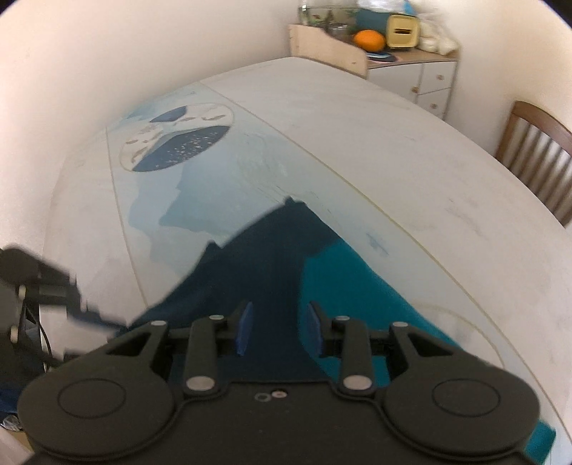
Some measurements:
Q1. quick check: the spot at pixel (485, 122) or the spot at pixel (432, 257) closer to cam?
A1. The nearer one is the spot at pixel (432, 257).

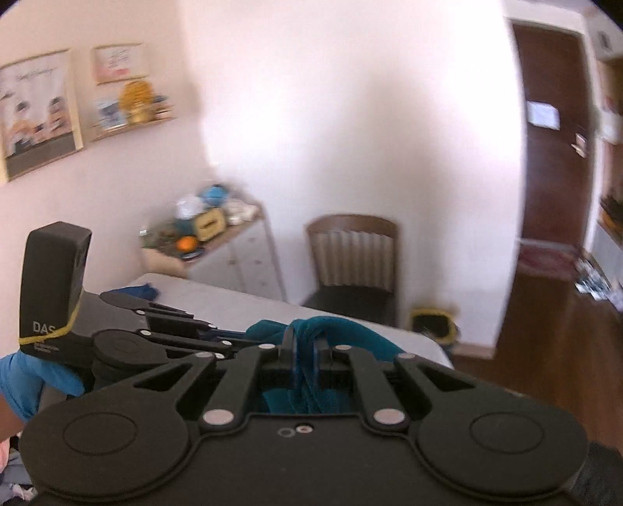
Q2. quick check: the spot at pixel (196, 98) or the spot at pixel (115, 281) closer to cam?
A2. The nearer one is the spot at pixel (115, 281).

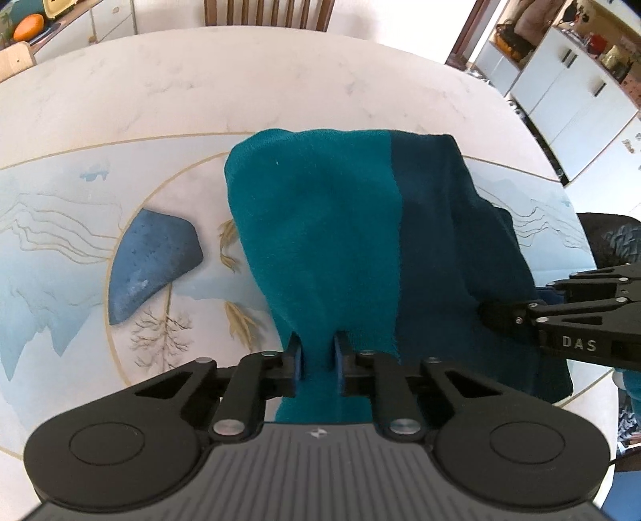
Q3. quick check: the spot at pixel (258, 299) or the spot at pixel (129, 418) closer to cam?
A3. The nearer one is the spot at pixel (129, 418).

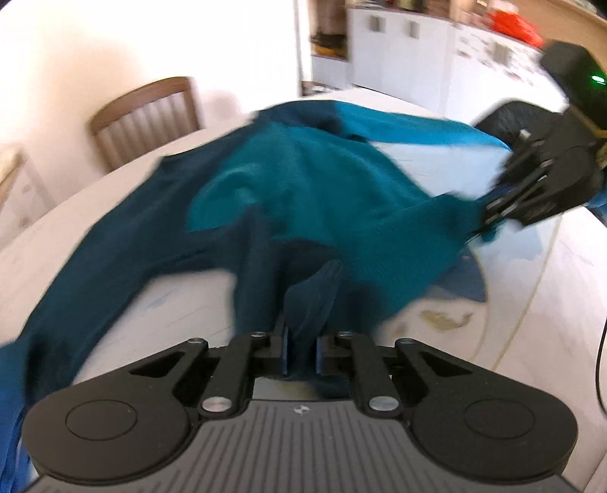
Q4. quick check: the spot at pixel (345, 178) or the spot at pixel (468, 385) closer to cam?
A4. The nearer one is the spot at pixel (468, 385).

